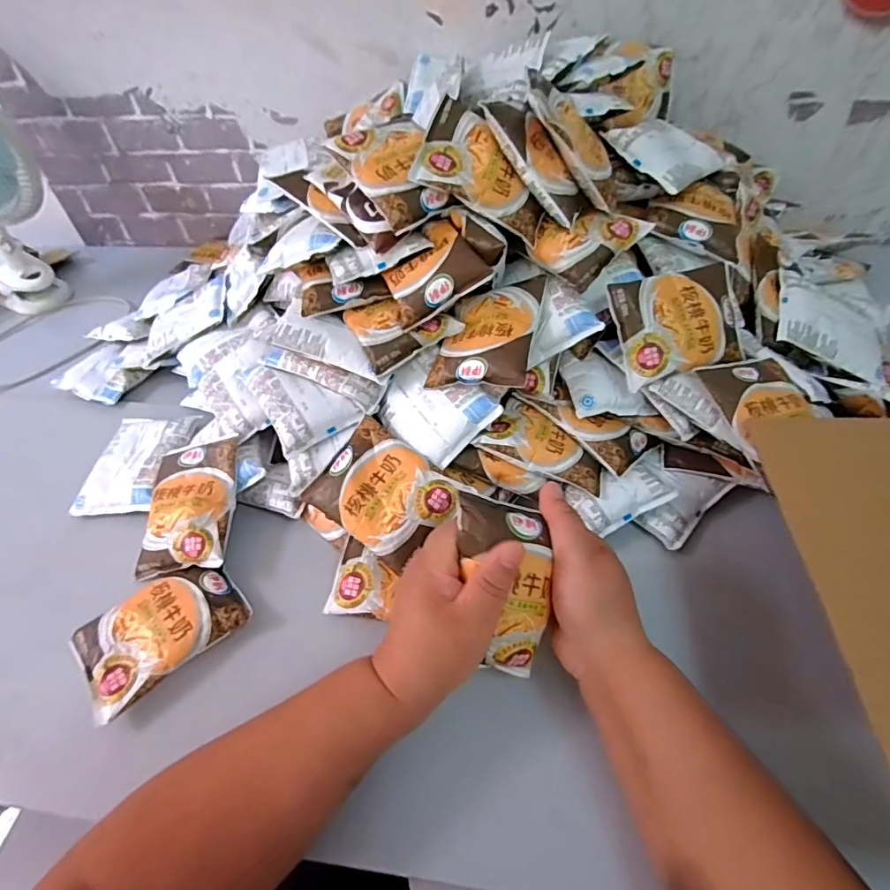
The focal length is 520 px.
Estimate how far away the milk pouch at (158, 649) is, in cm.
42.6
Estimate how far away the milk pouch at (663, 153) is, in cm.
51.7
